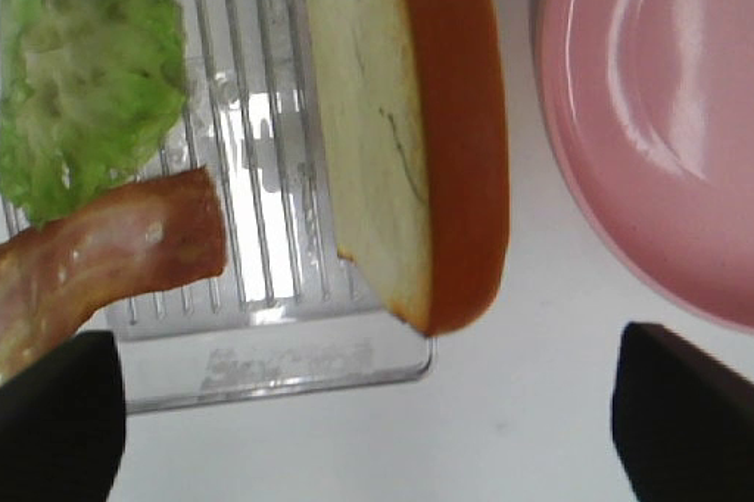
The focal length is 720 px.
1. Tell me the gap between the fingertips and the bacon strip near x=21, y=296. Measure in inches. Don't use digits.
six inches
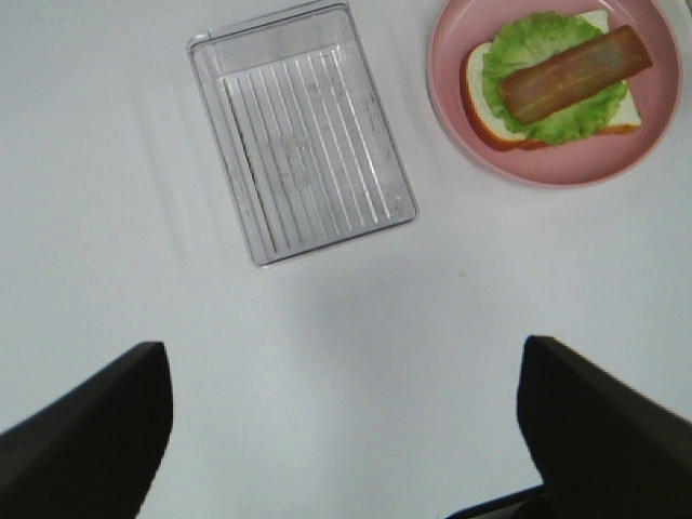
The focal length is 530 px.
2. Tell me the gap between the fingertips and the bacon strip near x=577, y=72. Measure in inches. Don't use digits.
sixteen inches
